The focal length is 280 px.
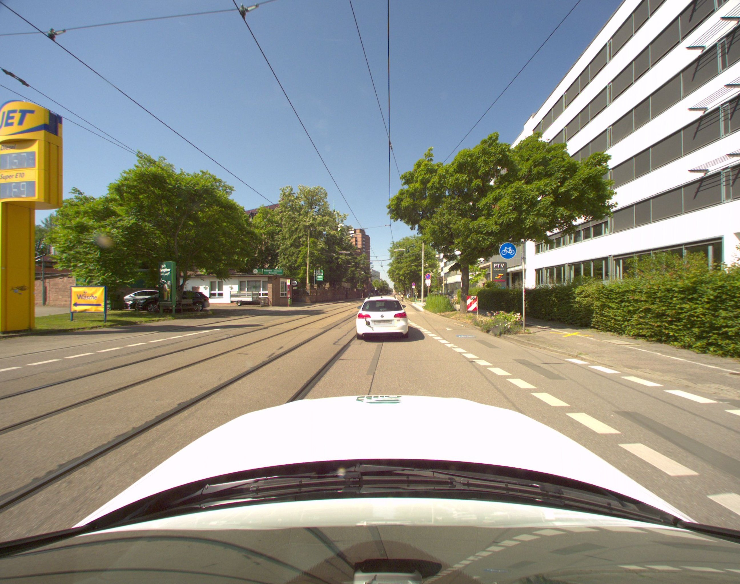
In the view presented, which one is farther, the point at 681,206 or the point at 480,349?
the point at 681,206

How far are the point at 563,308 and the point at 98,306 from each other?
20.9 meters

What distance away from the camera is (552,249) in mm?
27350

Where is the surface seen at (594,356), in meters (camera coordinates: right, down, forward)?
(5.11, 1.51, 6.45)

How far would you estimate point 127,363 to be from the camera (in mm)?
6350

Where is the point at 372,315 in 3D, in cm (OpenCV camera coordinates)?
(-9, 74, 824)

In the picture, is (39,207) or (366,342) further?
(39,207)

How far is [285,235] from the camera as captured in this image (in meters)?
53.3

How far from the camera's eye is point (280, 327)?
42.0 ft

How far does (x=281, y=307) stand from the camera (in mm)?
30615

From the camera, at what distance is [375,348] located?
25.1ft

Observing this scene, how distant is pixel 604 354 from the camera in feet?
21.7

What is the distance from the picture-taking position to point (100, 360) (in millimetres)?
6559

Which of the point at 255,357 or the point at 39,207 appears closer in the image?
the point at 255,357

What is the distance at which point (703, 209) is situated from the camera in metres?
13.9

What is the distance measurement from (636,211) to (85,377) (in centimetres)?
2637

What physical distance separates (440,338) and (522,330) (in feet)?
12.0

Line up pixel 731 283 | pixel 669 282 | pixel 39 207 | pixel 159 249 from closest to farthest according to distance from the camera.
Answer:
1. pixel 731 283
2. pixel 669 282
3. pixel 39 207
4. pixel 159 249

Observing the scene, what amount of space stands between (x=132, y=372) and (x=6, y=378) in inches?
80.1

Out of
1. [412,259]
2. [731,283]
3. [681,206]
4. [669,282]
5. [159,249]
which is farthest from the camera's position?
[412,259]

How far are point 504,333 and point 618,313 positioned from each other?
137 inches

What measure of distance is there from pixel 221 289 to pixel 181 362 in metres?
28.5

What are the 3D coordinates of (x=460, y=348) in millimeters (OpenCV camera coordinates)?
(2380, 1593, 7680)
